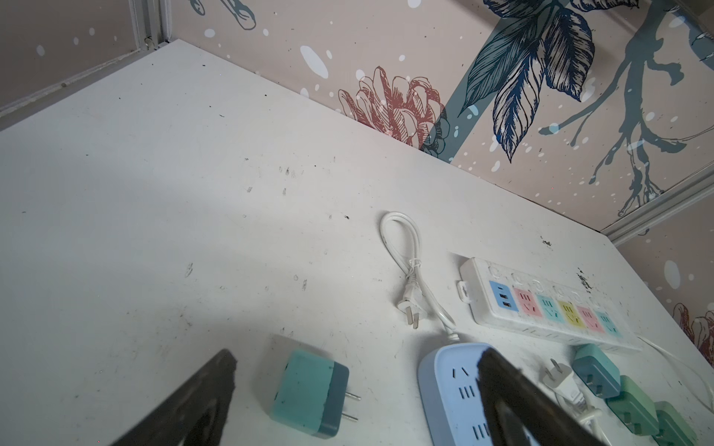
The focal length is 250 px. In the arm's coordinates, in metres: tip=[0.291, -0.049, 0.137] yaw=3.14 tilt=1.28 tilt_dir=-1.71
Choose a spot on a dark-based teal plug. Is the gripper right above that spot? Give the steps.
Dark-based teal plug: at (308, 403)
Spot straight below the gripper: (288, 414)
Offset right in the image ≈ 0.012 m
Offset up in the image ≈ 0.006 m
Image right, in the arm's axes = (cos(yaw), sin(yaw)) = (cos(3.14), sin(3.14)) = (-1.000, 0.002)
Image up, in the arm's axes = (-sin(yaw), cos(yaw)) = (-0.002, -1.000)
Move = offset right · image right + offset up · image up = 0.012 · (-1.000, 0.002) + 0.006 · (-0.002, -1.000) = (-0.012, -0.006) m
New position = tip + move = (0.291, -0.049) + (-0.012, -0.006) = (0.279, -0.055) m
Distance to move = √((-0.012)² + (-0.006)²) = 0.013 m
Lined up (within 0.02 m)? 0.013 < 0.02, so yes
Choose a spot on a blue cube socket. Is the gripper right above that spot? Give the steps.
Blue cube socket: at (502, 291)
Spot straight below the gripper: (288, 414)
Offset right in the image ≈ 0.248 m
Offset up in the image ≈ 0.128 m
Image right, in the arm's axes = (cos(yaw), sin(yaw)) = (cos(3.14), sin(3.14)) = (-1.000, 0.002)
Image up, in the arm's axes = (-sin(yaw), cos(yaw)) = (-0.002, -1.000)
Move = offset right · image right + offset up · image up = 0.248 · (-1.000, 0.002) + 0.128 · (-0.002, -1.000) = (-0.248, -0.128) m
New position = tip + move = (0.291, -0.049) + (-0.248, -0.128) = (0.043, -0.177) m
Distance to move = √((-0.248)² + (-0.128)²) = 0.279 m
Lined up (within 0.02 m)? 0.279 ≥ 0.02, so no
